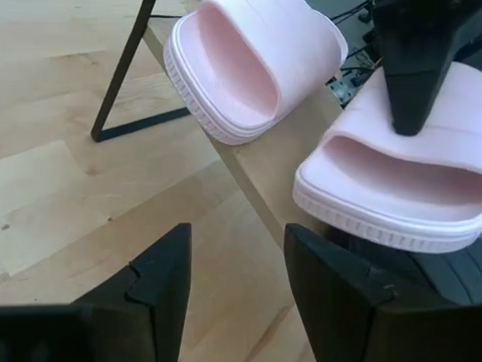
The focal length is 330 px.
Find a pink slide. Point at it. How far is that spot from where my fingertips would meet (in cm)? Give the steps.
Where the fingertips would meet: pixel (242, 241), depth ≈ 11.0 cm
Pink slide: pixel (409, 191), depth ≈ 18.1 cm
Forward = object depth − fingertip depth = 18.1 − 11.0 = 7.1 cm
Right of the fingertips ≈ 10.0 cm
Down from the fingertips ≈ -1.5 cm
Total distance = √(forward² + right² + down²) = √(7.1² + 10.0² + (-1.5)²) = 12.4 cm
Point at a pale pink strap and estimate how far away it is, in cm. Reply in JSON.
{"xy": [465, 140], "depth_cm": 16.4}
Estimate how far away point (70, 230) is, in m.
0.28
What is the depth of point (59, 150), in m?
0.31
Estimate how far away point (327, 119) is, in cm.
32.6
